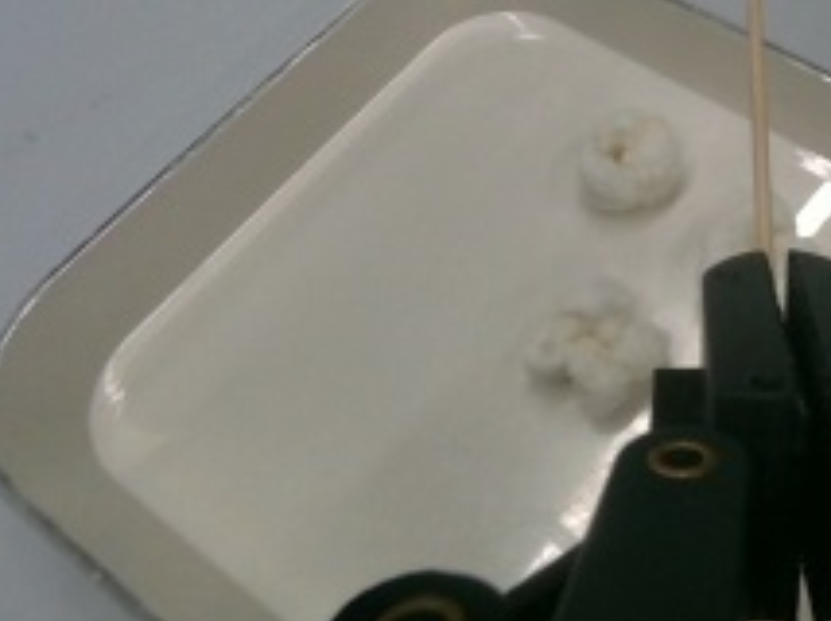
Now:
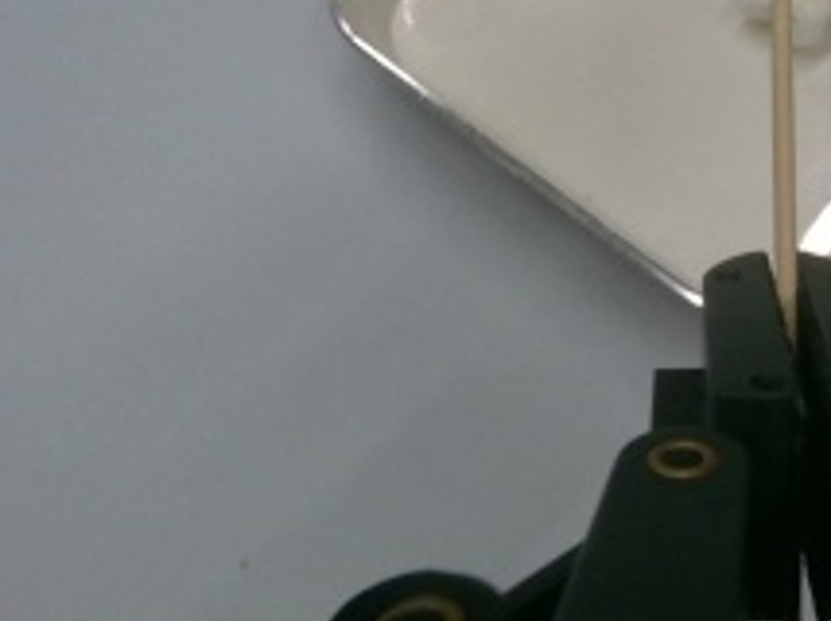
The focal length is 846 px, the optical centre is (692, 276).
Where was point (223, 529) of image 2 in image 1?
out of view
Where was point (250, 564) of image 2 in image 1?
out of view
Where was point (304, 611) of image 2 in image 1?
out of view
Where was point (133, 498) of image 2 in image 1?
out of view
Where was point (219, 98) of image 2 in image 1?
out of view
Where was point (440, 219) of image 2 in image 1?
out of view
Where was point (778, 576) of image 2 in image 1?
on the gripper
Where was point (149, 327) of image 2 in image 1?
out of view
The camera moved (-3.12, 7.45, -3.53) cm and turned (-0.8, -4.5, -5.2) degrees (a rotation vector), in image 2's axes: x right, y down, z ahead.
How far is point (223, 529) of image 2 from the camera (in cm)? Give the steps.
Same point in image 1: out of view, so can't triangulate
Estimated depth ≈ 15.6 cm
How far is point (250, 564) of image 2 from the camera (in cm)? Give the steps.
Same point in image 1: out of view, so can't triangulate
Estimated depth ≈ 15.3 cm
